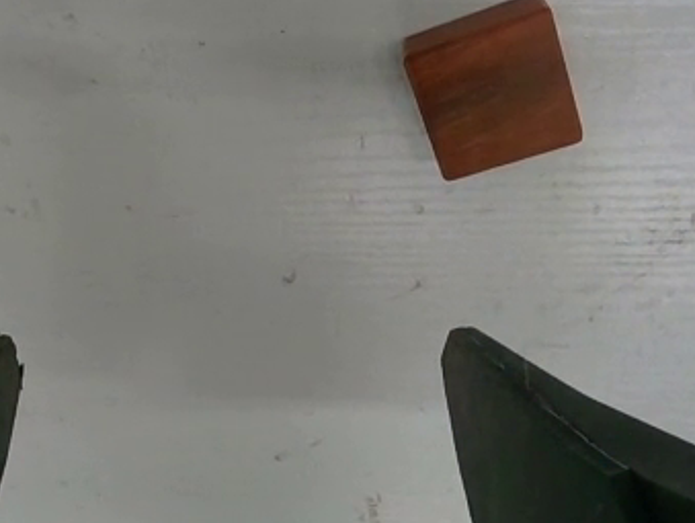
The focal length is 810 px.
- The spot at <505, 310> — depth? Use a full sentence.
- The distance between the lens and the spot at <505, 310> is 21.1 cm.
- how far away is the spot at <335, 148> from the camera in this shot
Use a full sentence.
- The spot at <335, 148> sits 19.0 cm from the camera.
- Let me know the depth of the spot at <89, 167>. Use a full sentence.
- The depth of the spot at <89, 167> is 19.5 cm.
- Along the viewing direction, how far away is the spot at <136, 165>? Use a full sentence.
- The spot at <136, 165> sits 19.4 cm from the camera.
